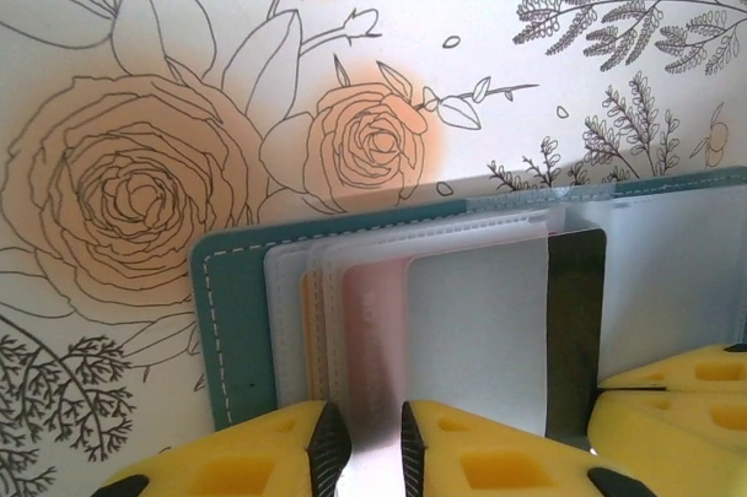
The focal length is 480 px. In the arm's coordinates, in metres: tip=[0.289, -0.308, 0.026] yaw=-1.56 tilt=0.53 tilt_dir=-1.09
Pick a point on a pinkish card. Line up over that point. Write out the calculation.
Pinkish card: at (372, 331)
Spot straight below the gripper: (361, 415)
Error right in the picture ≈ 0.003 m
Error up in the picture ≈ 0.018 m
Picture right, in the arm's axes = (cos(yaw), sin(yaw)) = (cos(-1.56), sin(-1.56)) = (0.011, -1.000)
Picture up, in the arm's axes = (-sin(yaw), cos(yaw)) = (1.000, 0.011)
Move = error right × picture right + error up × picture up = 0.003 × (0.011, -1.000) + 0.018 × (1.000, 0.011) = (0.018, -0.003) m
Target = tip + move = (0.289, -0.308) + (0.018, -0.003) = (0.307, -0.311) m
Length of the move = √(0.018² + (-0.003)²) = 0.018 m
Lined up already (within 0.02 m)? 0.018 < 0.02, so yes
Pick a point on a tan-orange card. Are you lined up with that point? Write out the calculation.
Tan-orange card: at (315, 344)
Spot straight below the gripper: (361, 415)
Error right in the picture ≈ -0.009 m
Error up in the picture ≈ 0.017 m
Picture right, in the arm's axes = (cos(yaw), sin(yaw)) = (cos(-1.56), sin(-1.56)) = (0.011, -1.000)
Picture up, in the arm's axes = (-sin(yaw), cos(yaw)) = (1.000, 0.011)
Move = error right × picture right + error up × picture up = -0.009 × (0.011, -1.000) + 0.017 × (1.000, 0.011) = (0.017, 0.009) m
Target = tip + move = (0.289, -0.308) + (0.017, 0.009) = (0.306, -0.299) m
Length of the move = √(0.017² + 0.009²) = 0.019 m
Lined up (within 0.02 m)? 0.019 < 0.02, so yes
